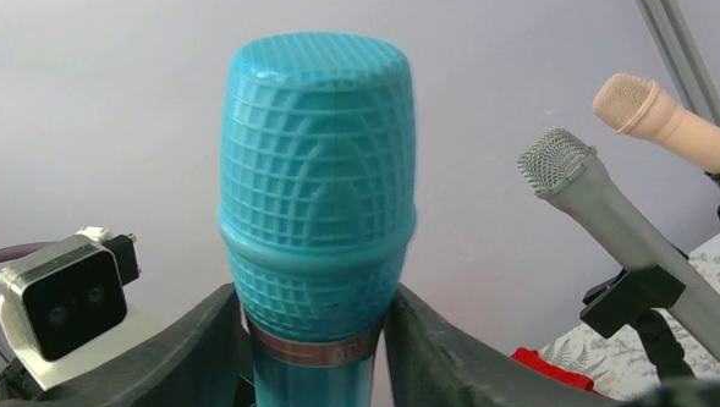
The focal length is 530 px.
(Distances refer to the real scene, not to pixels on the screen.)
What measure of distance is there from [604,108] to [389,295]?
422mm

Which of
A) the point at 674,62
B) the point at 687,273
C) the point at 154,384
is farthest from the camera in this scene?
the point at 674,62

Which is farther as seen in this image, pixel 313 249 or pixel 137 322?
pixel 137 322

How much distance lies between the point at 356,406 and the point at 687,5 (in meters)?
0.80

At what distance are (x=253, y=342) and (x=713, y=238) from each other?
33.13 inches

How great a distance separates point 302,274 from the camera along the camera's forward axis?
4.20 inches

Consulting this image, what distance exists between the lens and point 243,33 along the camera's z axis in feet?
2.27

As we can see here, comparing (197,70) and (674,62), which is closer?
(197,70)

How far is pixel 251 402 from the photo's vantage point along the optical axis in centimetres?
22.0

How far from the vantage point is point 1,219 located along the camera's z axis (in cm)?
67.2

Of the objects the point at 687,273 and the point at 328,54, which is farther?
the point at 687,273

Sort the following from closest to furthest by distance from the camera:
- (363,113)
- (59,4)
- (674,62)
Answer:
(363,113) → (59,4) → (674,62)

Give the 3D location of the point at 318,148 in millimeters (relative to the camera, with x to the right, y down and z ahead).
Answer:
(-8, -10, 98)

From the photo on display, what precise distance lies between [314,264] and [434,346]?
2.8 cm

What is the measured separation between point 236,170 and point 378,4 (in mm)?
661

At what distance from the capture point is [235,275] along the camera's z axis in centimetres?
12.0

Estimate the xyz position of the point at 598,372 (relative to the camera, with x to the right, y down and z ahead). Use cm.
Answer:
(29.1, 20.8, 66.4)

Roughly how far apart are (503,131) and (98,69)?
1.812 ft

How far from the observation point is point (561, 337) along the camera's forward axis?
0.76 meters

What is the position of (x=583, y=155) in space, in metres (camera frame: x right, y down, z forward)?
(0.150, -0.032, 0.373)

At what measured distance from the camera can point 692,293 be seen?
374 millimetres

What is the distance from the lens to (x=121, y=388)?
0.07 m

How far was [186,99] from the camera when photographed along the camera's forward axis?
691mm
